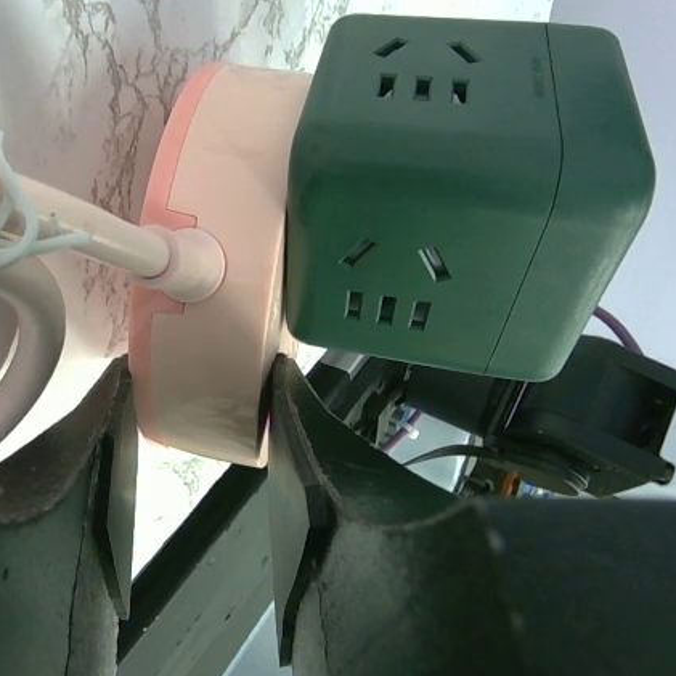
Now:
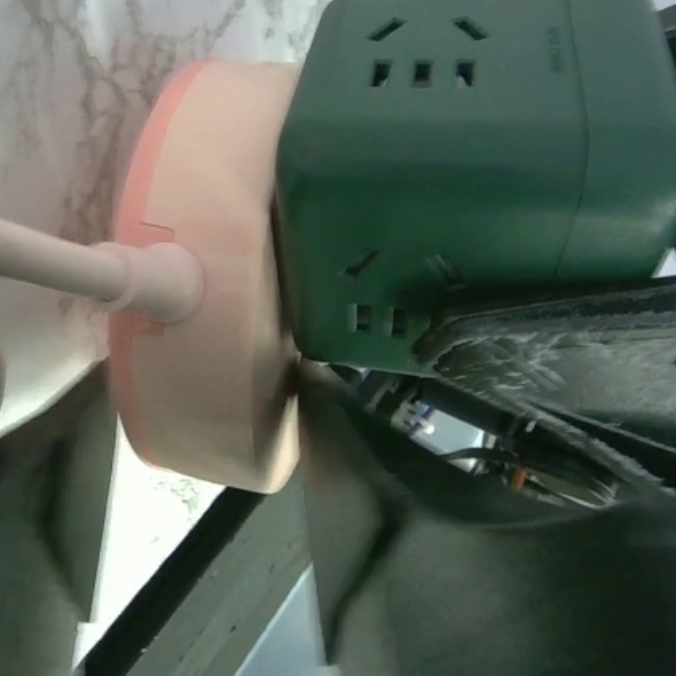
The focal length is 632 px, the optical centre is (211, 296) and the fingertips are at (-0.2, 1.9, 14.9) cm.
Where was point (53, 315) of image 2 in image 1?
[80, 295]
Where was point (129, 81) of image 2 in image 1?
[148, 87]
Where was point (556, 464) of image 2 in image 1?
[534, 457]
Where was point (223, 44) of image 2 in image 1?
[230, 58]
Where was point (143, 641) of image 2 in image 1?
[145, 620]
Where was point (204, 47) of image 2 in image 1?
[213, 60]
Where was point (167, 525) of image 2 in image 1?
[169, 506]
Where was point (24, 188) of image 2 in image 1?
[60, 178]
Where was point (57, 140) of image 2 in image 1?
[88, 136]
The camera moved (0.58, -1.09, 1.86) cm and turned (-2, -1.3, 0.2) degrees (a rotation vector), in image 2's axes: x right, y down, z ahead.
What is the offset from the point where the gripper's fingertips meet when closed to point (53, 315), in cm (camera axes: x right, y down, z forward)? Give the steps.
Same point in image 1: (80, 295)
Lens distortion: small
Without the rotation = (80, 295) rotated by (2, 1.3, -0.2) degrees = (95, 273)
Parallax in x = 95 − 53 = 42 px
Pixels from centre = 95 − 211 = -116 px
Depth = (focal length × move right − pixels from centre × move ahead) / parallax = (632 × 0.58 − (-116) × 1.86) / 42 = (366.56 − (-215.76)) / 42 = 582.32 / 42 = 13.9 cm
Right of the camera = (x − centre x) × depth / focal length = (53 − 211) × 13.9 / 632 = -3.5 cm
Down from the camera = (y − centre y) × depth / focal length = (315 − 296) × 13.9 / 632 = 0.4 cm
Offset = (right, down, depth) − fingertips = (-3.5, 0.4, 13.9) − (-0.2, 1.9, 14.9) = (-3.3, -1.5, -1.0) cm
Between the fingers? maybe
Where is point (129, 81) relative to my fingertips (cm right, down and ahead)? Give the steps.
Same point in image 1: (148, 87)
Lens distortion: small
Without the rotation = (148, 87) rotated by (2, 1.3, -0.2) degrees = (161, 63)
Parallax in x = 161 − 129 = 32 px
Pixels from centre = 161 − 211 = -50 px
Depth = (focal length × move right − pixels from centre × move ahead) / parallax = (632 × 0.58 − (-50) × 1.86) / 32 = (366.56 − (-93)) / 32 = 459.56 / 32 = 14.4 cm
Right of the camera = (x − centre x) × depth / focal length = (129 − 211) × 14.4 / 632 = -1.9 cm
Down from the camera = (y − centre y) × depth / focal length = (81 − 296) × 14.4 / 632 = -4.9 cm
Offset = (right, down, depth) − fingertips = (-1.9, -4.9, 14.4) − (-0.2, 1.9, 14.9) = (-1.7, -6.8, -0.5) cm
Between the fingers? no
